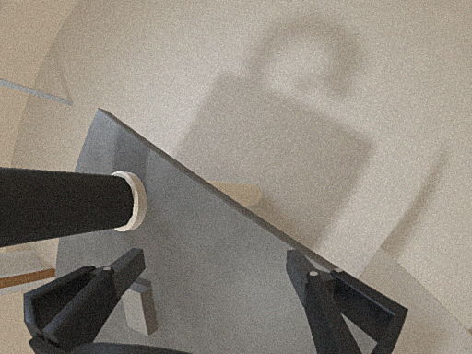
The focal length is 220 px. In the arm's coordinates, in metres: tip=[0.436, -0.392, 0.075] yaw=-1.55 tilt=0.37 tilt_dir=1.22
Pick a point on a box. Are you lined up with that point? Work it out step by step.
Box: at (140, 309)
Spot straight below the gripper: (250, 236)
Offset right in the picture ≈ -0.161 m
Offset up in the picture ≈ -0.126 m
Picture right, in the arm's axes = (cos(yaw), sin(yaw)) = (cos(-1.55), sin(-1.55)) = (0.021, -1.000)
Picture up, in the arm's axes = (-sin(yaw), cos(yaw)) = (1.000, 0.021)
Move = offset right * picture right + offset up * picture up = -0.161 * (0.021, -1.000) + (-0.126) * (1.000, 0.021) = (-0.129, 0.158) m
Target = tip + move = (0.436, -0.392) + (-0.129, 0.158) = (0.307, -0.234) m
Length of the move = sqrt((-0.129)^2 + 0.158^2) = 0.204 m
Lined up (within 0.02 m)? 0.204 >= 0.02, so no
